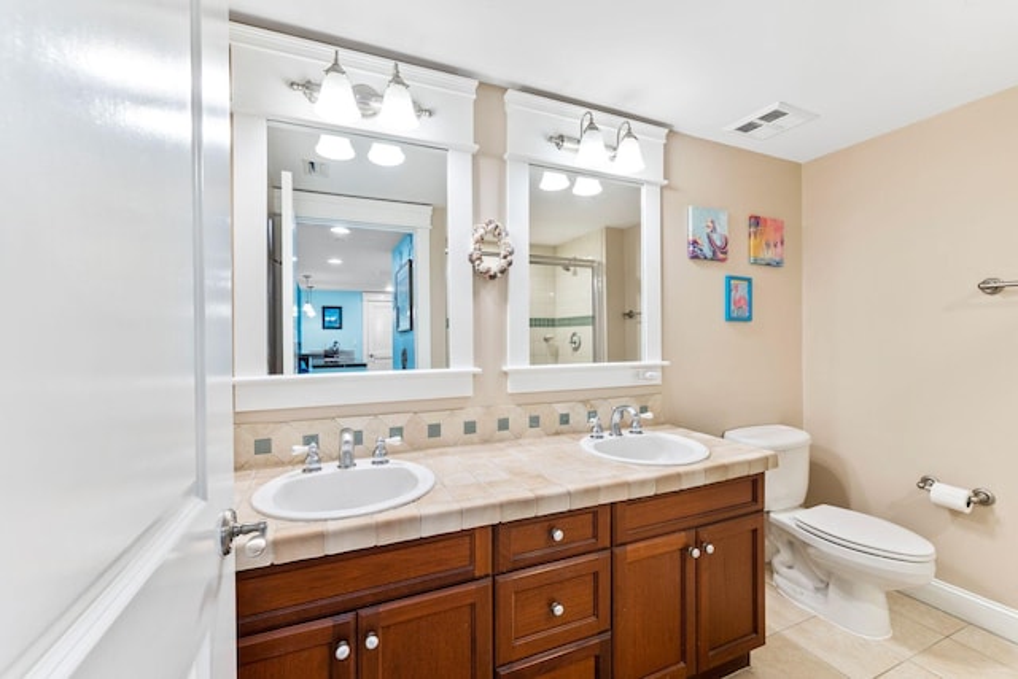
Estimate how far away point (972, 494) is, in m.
1.859
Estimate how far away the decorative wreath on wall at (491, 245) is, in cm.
175.4
